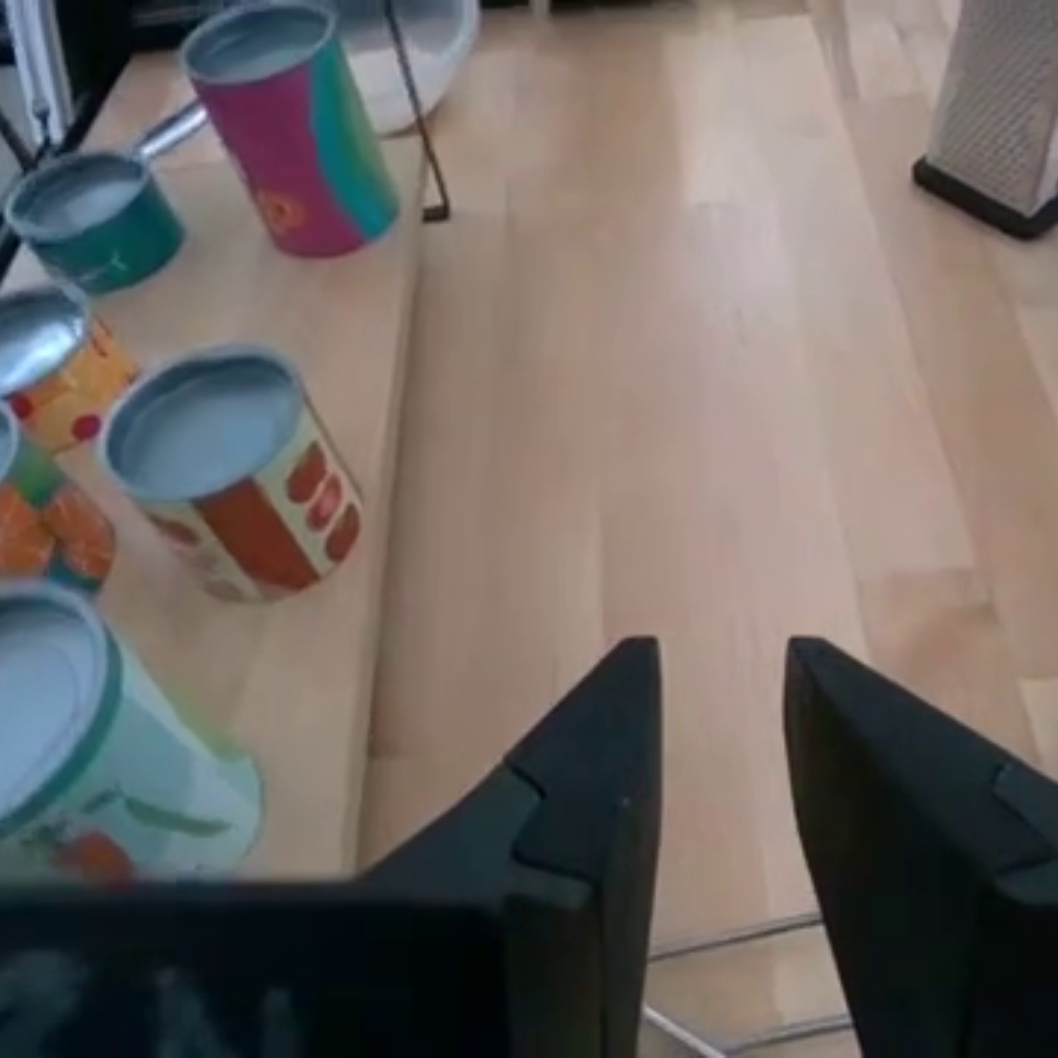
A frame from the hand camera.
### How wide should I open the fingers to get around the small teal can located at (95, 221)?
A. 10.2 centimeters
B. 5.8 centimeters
B

